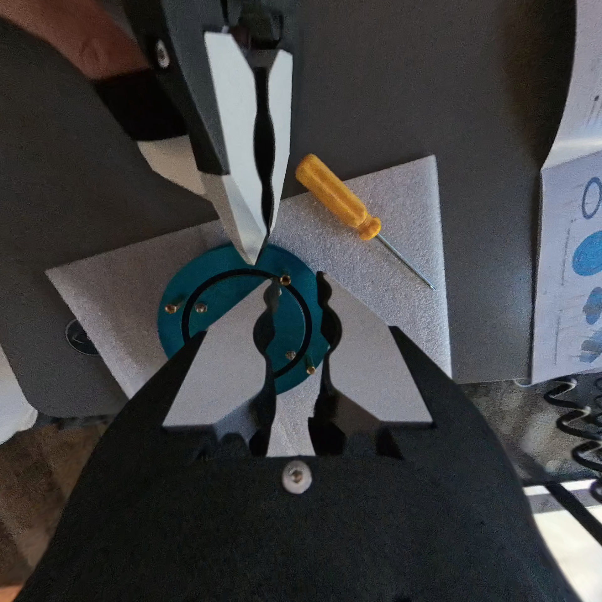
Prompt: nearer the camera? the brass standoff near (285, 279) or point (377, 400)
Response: Point (377, 400)

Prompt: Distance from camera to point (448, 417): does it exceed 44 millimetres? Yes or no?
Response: Yes

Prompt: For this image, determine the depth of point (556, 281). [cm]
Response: 22.4 centimetres

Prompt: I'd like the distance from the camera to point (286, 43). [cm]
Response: 11.5 centimetres

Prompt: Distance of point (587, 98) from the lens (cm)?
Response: 16.4 centimetres

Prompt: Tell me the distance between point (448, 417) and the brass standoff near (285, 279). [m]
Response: 0.122 metres

